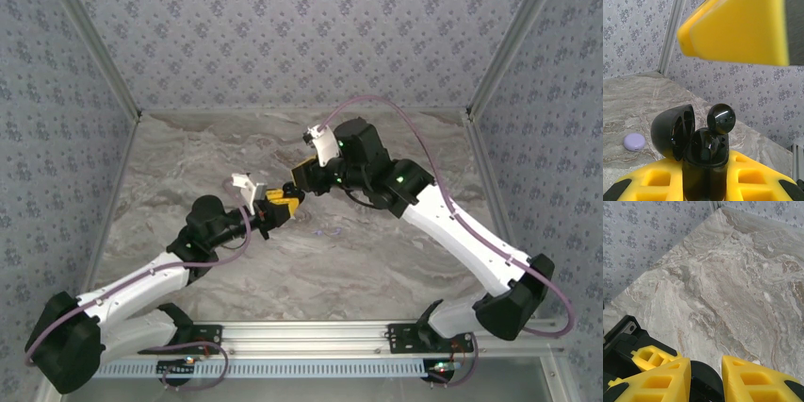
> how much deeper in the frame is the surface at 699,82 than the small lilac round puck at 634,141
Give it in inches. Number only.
17.2
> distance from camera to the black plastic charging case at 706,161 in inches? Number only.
2.6
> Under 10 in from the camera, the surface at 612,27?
no
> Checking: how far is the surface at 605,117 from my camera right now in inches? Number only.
17.5
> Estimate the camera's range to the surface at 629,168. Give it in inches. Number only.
13.7
